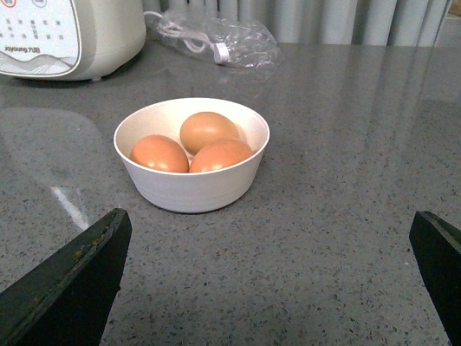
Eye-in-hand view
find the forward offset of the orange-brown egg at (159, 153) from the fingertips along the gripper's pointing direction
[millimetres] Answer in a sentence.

The gripper's remaining advance to be level with the orange-brown egg at (159, 153) is 135 millimetres.

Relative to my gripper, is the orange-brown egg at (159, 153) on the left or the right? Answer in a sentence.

In the photo, the orange-brown egg at (159, 153) is found to the left of the gripper.

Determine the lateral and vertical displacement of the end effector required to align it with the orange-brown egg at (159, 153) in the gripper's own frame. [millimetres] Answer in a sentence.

To center the orange-brown egg at (159, 153) on the tool axis, the gripper moves 63 millimetres left and 61 millimetres down.

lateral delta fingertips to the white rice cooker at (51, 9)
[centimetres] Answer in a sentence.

For the fingers to line up with the white rice cooker at (51, 9), the hand should shift 21.8 centimetres left.

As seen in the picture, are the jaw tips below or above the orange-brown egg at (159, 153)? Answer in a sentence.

In the picture, the jaw tips are below the orange-brown egg at (159, 153).

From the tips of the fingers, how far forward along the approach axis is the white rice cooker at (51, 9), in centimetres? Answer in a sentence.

For the fingertips to be even with the white rice cooker at (51, 9), the arm must advance 33.3 centimetres.

